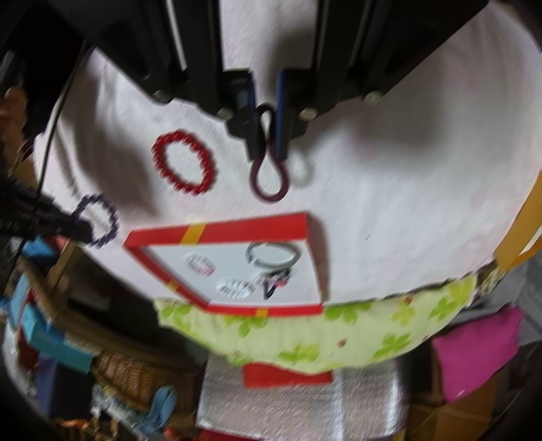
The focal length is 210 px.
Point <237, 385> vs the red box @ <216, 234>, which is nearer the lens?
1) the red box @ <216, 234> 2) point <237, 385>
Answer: 1
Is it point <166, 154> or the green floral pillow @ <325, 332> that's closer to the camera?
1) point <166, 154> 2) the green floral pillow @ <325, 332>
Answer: 1
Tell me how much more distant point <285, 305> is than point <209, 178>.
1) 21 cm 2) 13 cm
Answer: 1
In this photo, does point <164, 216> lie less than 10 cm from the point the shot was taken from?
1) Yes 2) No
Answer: 2
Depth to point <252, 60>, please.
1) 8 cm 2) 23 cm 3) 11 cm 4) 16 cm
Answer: 3
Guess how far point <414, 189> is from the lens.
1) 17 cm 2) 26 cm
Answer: 1
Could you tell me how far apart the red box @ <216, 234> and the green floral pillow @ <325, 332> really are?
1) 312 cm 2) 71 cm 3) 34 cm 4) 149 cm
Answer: 3
